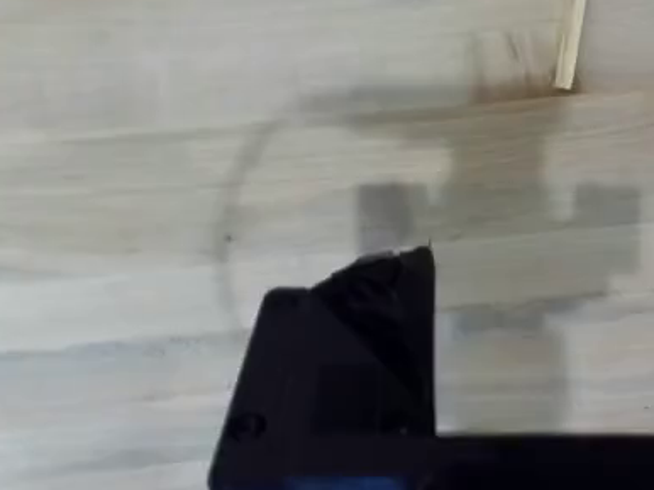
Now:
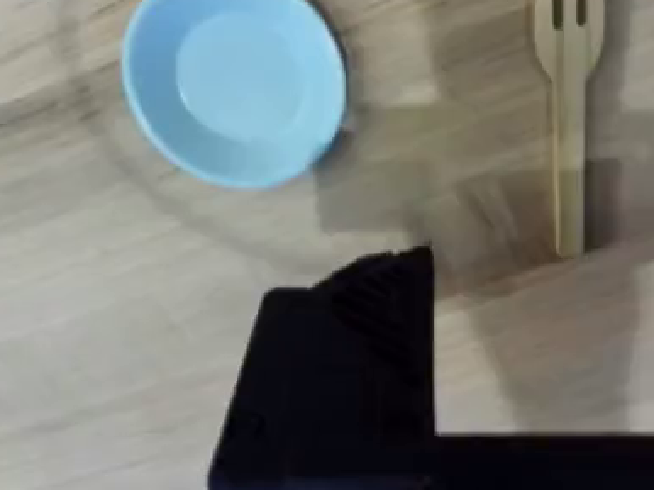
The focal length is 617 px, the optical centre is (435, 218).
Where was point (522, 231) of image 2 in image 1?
[536, 68]
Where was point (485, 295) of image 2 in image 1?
[503, 109]
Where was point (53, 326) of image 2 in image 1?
[219, 55]
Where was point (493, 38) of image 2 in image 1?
out of view
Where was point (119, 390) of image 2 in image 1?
[239, 117]
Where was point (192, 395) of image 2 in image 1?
[287, 135]
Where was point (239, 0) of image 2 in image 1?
out of view
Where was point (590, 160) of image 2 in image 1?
[584, 32]
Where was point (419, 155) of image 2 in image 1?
[487, 0]
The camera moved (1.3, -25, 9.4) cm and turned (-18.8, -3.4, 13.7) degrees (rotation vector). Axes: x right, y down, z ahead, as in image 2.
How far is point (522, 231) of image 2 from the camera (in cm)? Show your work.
In image 1: (536, 68)
Lens distortion: small
With the camera's turn undone = (536, 68) rotated by (18.8, 3.4, -13.7) degrees = (521, -205)
Parallax in y = -205 - 231 = -436 px
Pixels from centre = -205 - 218 = -423 px
Depth = (focal length * move down - pixels from centre * move ahead) / parallax = (617 * (-25) - (-423) * 9.4) / (-436) = (-15425 - (-3976.2)) / (-436) = -11448.8 / (-436) = 26.3 cm
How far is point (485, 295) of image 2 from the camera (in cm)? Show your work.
In image 1: (503, 109)
Lens distortion: small
With the camera's turn undone = (503, 109) rotated by (18.8, 3.4, -13.7) degrees = (493, -142)
Parallax in y = -142 - 295 = -437 px
Pixels from centre = -142 - 218 = -360 px
Depth = (focal length * move down - pixels from centre * move ahead) / parallax = (617 * (-25) - (-360) * 9.4) / (-437) = (-15425 - (-3384)) / (-437) = -12041 / (-437) = 27.6 cm
